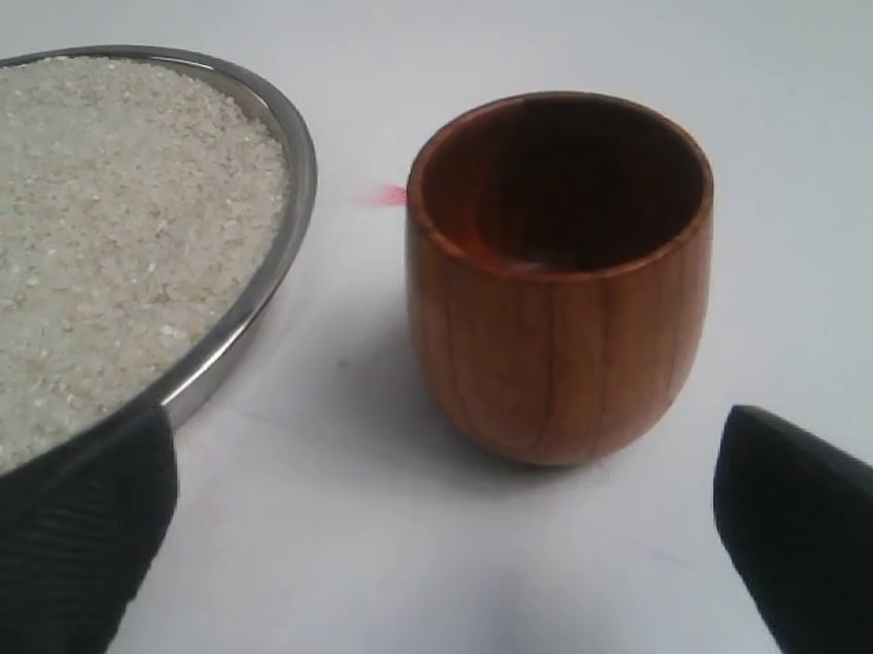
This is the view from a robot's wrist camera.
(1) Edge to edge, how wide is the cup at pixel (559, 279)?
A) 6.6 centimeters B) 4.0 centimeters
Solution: A
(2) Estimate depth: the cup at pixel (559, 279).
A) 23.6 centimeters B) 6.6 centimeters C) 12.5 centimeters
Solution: C
